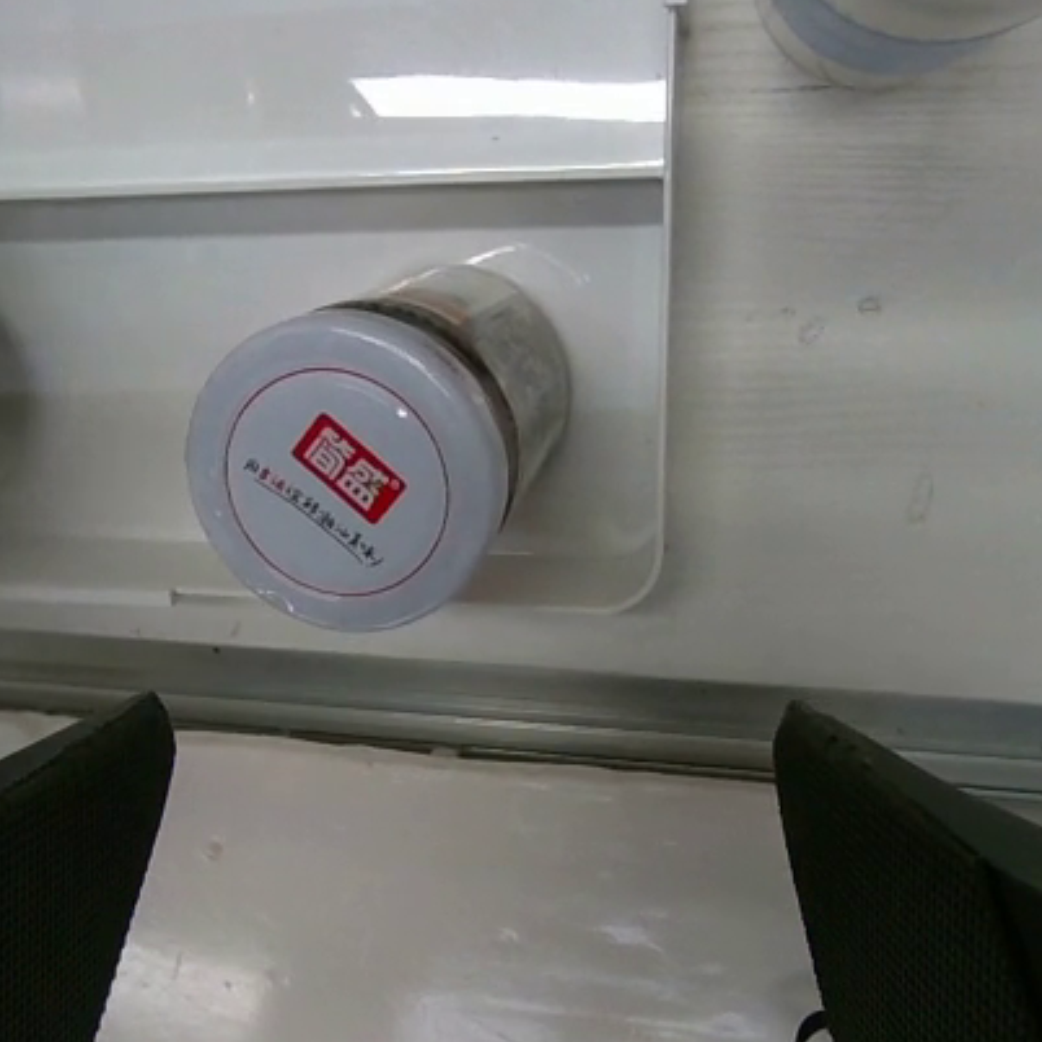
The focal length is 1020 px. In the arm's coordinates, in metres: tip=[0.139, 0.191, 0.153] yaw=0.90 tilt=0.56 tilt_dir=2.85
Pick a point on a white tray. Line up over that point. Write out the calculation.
White tray: at (141, 169)
Spot straight below the gripper: (610, 487)
Offset right in the image ≈ -0.128 m
Offset up in the image ≈ 0.081 m
Image right, in the arm's axes = (cos(yaw), sin(yaw)) = (cos(0.90), sin(0.90)) = (0.622, 0.783)
Image up, in the arm's axes = (-sin(yaw), cos(yaw)) = (-0.783, 0.622)
Move = offset right * image right + offset up * image up = -0.128 * (0.622, 0.783) + 0.081 * (-0.783, 0.622) = (-0.143, -0.050) m
Goal = tip + move = (0.139, 0.191) + (-0.143, -0.050) = (-0.004, 0.141) m
Length of the move = sqrt((-0.143)^2 + (-0.050)^2) = 0.151 m
Already lined up (within 0.02 m)? 0.151 >= 0.02, so no
